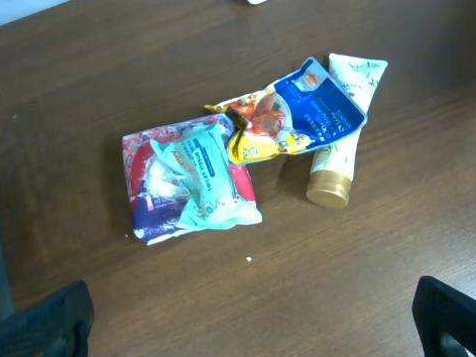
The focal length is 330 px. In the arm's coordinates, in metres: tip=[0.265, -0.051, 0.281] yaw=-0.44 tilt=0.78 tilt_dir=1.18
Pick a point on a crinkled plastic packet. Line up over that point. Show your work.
Crinkled plastic packet: at (295, 116)
Spot straight below the gripper: (265, 293)
Offset right in the image ~ 0.038 m
Offset up in the image ~ 0.204 m
Image right, in the arm's axes = (cos(yaw), sin(yaw)) = (cos(-0.44), sin(-0.44)) = (0.905, -0.426)
Image up, in the arm's axes = (-sin(yaw), cos(yaw)) = (0.426, 0.905)
Move = offset right * image right + offset up * image up = 0.038 * (0.905, -0.426) + 0.204 * (0.426, 0.905) = (0.121, 0.168) m
Goal = tip + move = (0.265, -0.051) + (0.121, 0.168) = (0.386, 0.117) m
Length of the move = sqrt(0.121**2 + 0.168**2) = 0.207 m
Lined up before moving (within 0.02 m)? 0.207 >= 0.02, so no
